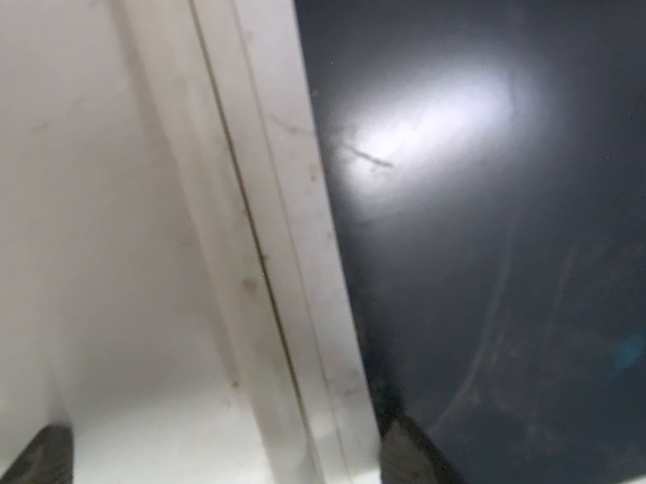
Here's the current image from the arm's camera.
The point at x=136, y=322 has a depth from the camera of three inches.
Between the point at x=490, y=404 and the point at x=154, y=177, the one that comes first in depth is the point at x=154, y=177.
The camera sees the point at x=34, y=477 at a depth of three inches.
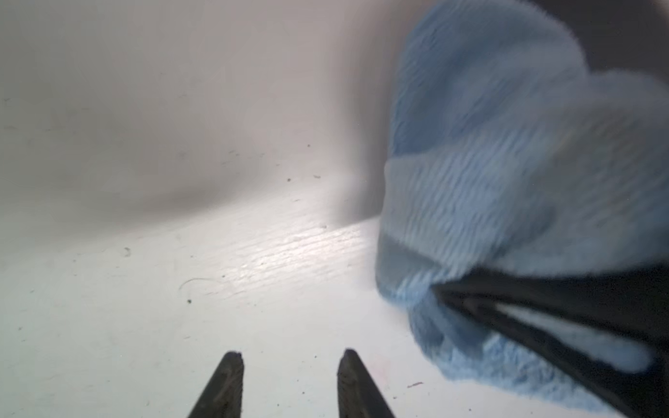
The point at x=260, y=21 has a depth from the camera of four inches.
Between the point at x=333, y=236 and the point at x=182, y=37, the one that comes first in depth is the point at x=182, y=37.
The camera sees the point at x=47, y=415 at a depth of six inches.
